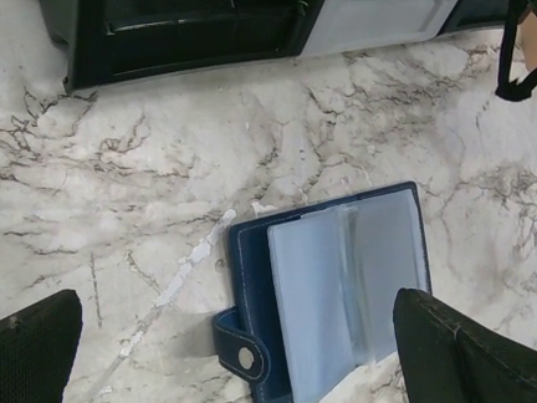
[INFO] the card holder near (366, 233) grasp width: 9.8 cm
